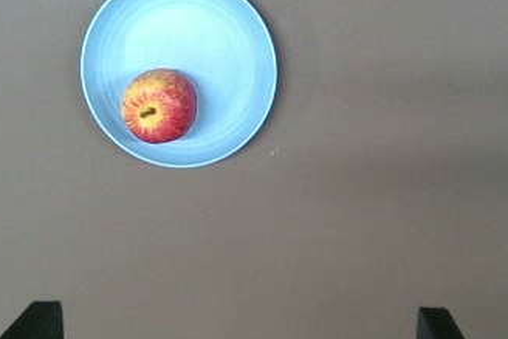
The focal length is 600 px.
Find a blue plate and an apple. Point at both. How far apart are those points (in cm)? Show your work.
Blue plate: pixel (186, 22), depth ≈ 61.7 cm
Apple: pixel (158, 109), depth ≈ 57.3 cm
Gap in the image plane ≈ 9.2 cm
Depth gap = 61.7 − 57.3 = 4.4 cm
Distance = √(gap in the image plane² + depth gap²) = √(9.2² + 4.4²) = 10.2 cm
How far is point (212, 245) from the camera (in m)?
0.666
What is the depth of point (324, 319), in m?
0.678
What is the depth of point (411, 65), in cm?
62.5
